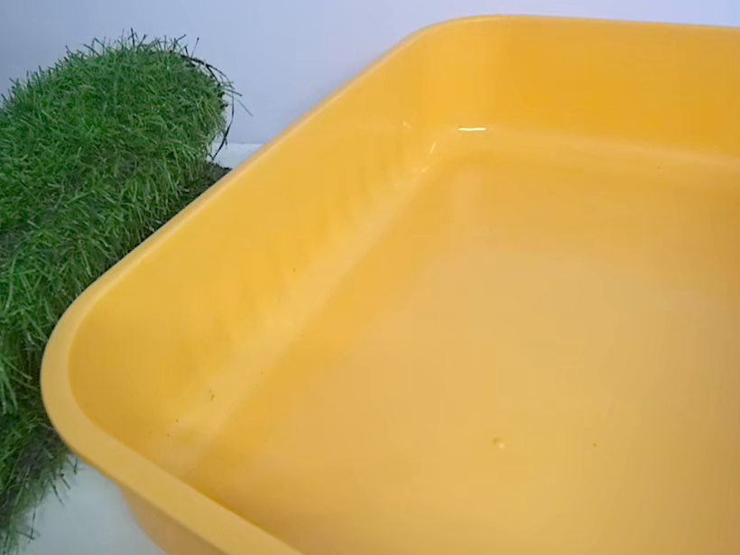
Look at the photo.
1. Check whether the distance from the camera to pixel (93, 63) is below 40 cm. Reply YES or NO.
YES
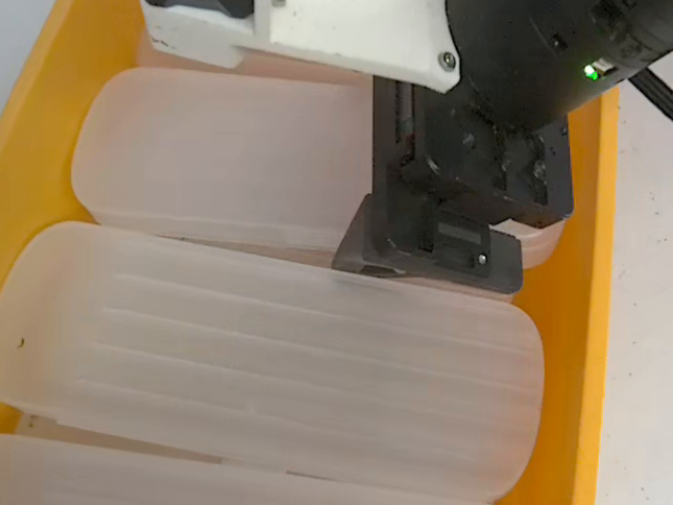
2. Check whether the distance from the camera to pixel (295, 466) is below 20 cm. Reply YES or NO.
NO
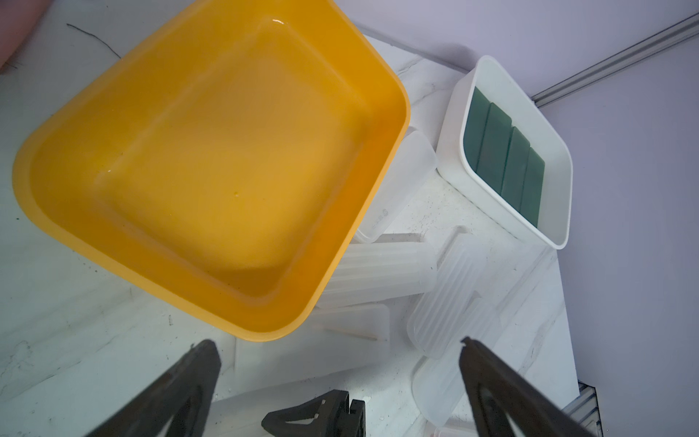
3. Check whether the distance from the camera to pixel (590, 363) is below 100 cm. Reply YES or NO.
YES
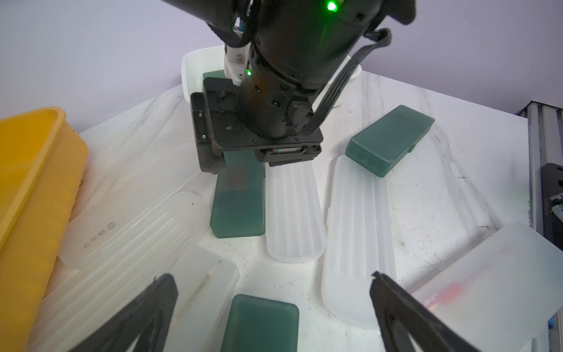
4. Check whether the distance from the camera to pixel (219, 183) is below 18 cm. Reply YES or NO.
NO
